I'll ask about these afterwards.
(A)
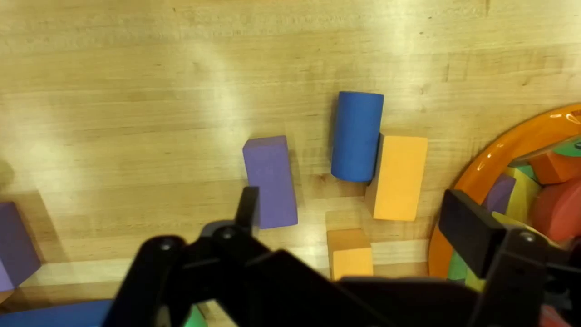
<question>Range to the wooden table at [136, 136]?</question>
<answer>31.4 centimetres.</answer>
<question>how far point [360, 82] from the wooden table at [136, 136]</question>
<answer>21.5 centimetres.</answer>
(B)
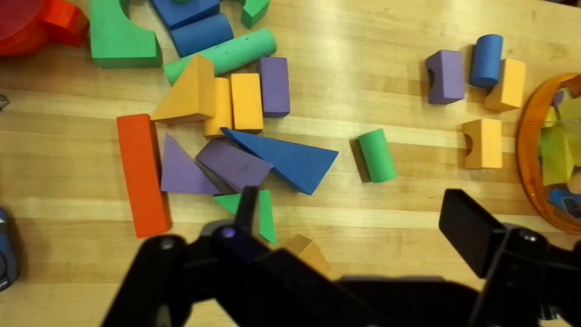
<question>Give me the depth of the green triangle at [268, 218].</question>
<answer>43.6 centimetres.</answer>
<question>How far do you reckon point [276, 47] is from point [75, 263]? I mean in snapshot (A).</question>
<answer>30.4 centimetres.</answer>
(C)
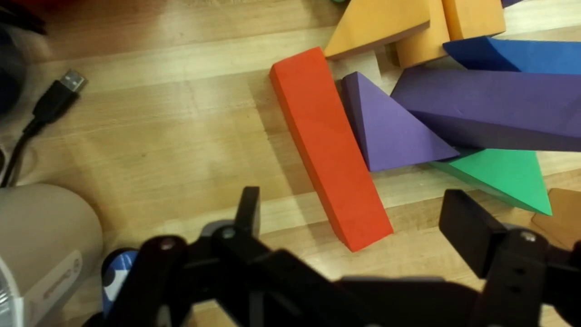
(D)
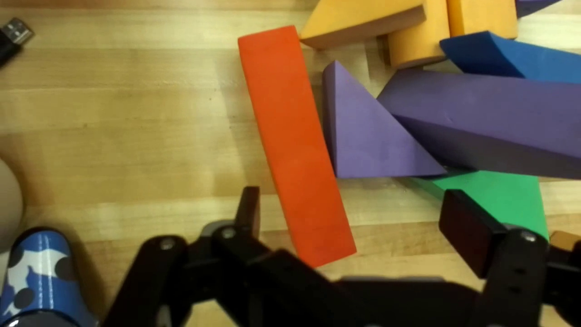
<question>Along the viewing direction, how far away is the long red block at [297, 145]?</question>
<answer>20.5 centimetres.</answer>
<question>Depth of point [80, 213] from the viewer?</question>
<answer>22.7 centimetres.</answer>
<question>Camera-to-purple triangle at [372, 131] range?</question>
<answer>21.0 centimetres.</answer>
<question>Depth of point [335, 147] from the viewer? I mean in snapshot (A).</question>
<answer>29.3 centimetres.</answer>
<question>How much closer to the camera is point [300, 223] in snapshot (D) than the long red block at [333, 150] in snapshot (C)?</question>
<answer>3.3 centimetres.</answer>
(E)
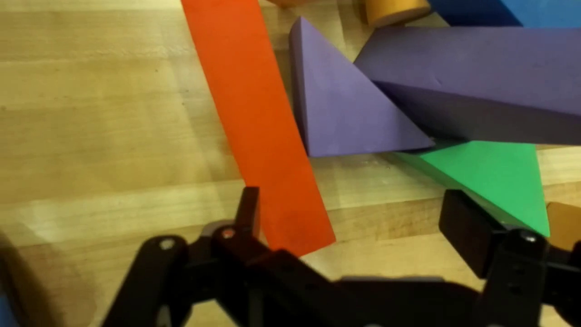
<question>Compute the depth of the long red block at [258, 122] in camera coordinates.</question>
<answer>17.2 centimetres.</answer>
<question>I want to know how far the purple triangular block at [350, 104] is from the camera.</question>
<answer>17.8 centimetres.</answer>
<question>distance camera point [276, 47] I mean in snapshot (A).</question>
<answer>29.4 centimetres.</answer>
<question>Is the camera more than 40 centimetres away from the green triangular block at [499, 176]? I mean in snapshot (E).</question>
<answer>No.</answer>
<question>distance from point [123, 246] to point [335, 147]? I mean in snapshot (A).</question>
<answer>24.1 centimetres.</answer>
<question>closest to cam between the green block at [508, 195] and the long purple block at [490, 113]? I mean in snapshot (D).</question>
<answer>The long purple block.</answer>
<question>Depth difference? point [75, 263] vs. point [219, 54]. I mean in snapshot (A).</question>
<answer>5.5 centimetres.</answer>
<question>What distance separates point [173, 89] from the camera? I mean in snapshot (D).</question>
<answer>23.1 centimetres.</answer>
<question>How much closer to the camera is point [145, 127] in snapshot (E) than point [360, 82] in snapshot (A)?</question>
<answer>10.4 centimetres.</answer>
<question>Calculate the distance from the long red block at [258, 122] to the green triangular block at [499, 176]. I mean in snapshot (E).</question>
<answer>14.5 centimetres.</answer>
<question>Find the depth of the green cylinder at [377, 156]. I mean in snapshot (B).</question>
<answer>48.1 centimetres.</answer>
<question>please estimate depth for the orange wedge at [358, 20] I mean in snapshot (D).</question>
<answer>19.0 centimetres.</answer>
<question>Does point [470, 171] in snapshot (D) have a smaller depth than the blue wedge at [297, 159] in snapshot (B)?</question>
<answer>Yes.</answer>
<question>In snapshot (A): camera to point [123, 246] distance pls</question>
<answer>34.5 centimetres.</answer>
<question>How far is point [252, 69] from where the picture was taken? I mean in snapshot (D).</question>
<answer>20.1 centimetres.</answer>
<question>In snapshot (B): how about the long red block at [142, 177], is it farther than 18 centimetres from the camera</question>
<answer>Yes.</answer>
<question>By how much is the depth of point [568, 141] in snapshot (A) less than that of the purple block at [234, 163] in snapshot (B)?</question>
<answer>11.7 centimetres.</answer>
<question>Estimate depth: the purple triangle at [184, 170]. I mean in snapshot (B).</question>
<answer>41.8 centimetres.</answer>
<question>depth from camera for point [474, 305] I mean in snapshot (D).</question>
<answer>7.5 centimetres.</answer>
